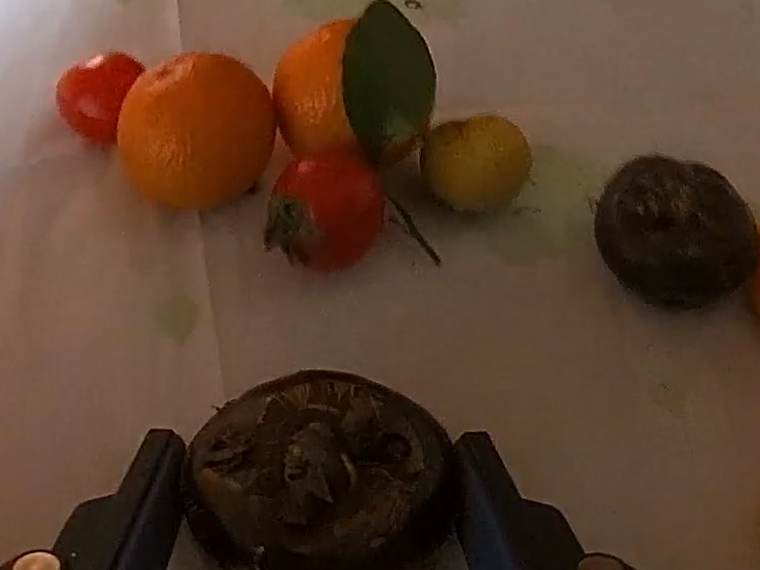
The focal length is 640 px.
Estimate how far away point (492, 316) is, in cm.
14.5
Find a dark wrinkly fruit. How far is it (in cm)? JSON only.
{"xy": [675, 230], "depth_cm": 13.6}
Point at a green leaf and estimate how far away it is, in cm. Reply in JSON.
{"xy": [386, 56], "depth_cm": 13.9}
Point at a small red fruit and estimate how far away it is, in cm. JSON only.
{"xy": [92, 88], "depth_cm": 16.0}
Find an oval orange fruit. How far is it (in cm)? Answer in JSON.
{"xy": [195, 122], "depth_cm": 14.1}
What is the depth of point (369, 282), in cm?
15.0
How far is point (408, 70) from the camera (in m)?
0.14
